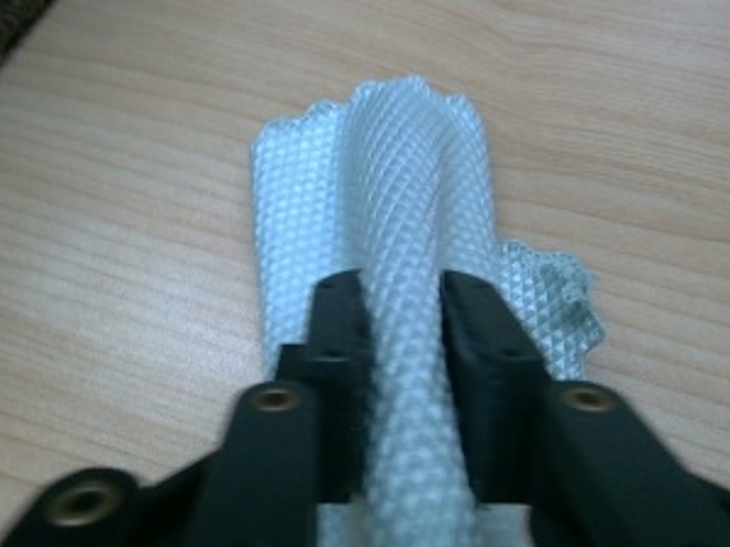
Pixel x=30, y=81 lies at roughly 16.7 centimetres from the camera.
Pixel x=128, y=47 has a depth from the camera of 17.4 centimetres.
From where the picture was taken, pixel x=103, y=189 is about 15.1 centimetres away.
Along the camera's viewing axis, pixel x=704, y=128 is 16.7 centimetres out.
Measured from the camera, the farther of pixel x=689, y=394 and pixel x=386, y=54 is pixel x=386, y=54.
